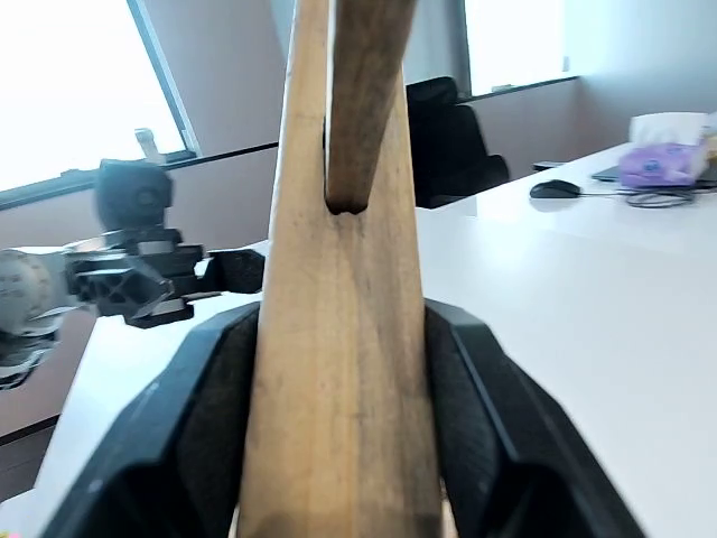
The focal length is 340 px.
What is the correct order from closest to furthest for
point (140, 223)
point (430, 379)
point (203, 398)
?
point (203, 398) < point (430, 379) < point (140, 223)

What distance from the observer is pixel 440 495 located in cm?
7.2

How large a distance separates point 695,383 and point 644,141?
2.066 feet

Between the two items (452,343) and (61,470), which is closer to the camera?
(452,343)

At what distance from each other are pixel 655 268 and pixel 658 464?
315mm

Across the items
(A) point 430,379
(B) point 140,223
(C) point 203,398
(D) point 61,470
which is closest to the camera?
(C) point 203,398

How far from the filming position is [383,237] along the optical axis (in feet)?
0.298

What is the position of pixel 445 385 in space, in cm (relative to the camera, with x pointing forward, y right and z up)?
(7.3, 2.0, -2.1)

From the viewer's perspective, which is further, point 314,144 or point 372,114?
point 314,144

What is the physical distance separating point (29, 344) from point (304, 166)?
0.323 m

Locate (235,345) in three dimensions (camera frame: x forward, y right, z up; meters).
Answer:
(0.075, -0.026, -0.013)

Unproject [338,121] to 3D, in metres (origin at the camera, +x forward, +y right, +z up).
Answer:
(0.067, -0.003, 0.033)

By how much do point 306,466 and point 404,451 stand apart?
2.1 centimetres

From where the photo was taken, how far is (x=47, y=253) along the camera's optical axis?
268 millimetres

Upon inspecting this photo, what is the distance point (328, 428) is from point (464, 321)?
0.038 m

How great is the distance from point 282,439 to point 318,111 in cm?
9.1

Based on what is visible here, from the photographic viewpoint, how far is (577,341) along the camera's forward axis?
34.6 cm

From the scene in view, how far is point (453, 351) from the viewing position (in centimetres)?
7.0

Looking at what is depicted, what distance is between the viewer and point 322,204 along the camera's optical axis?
9.2cm

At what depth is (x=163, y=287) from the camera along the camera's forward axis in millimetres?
177

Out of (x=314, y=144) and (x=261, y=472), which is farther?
(x=314, y=144)

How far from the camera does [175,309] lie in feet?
0.776

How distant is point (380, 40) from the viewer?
0.179ft
